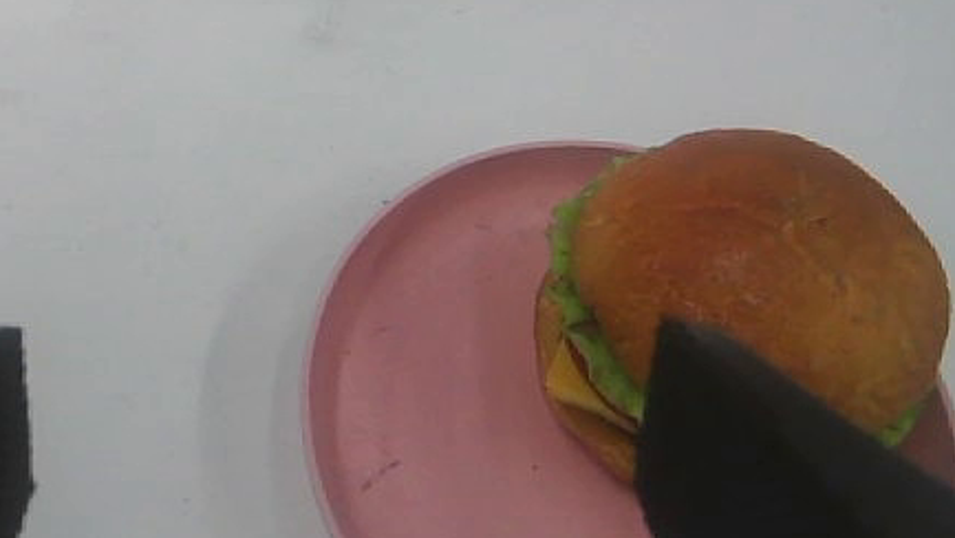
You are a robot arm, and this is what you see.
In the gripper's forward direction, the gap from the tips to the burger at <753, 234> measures 17cm.
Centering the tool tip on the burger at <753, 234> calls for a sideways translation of 12cm to the right.
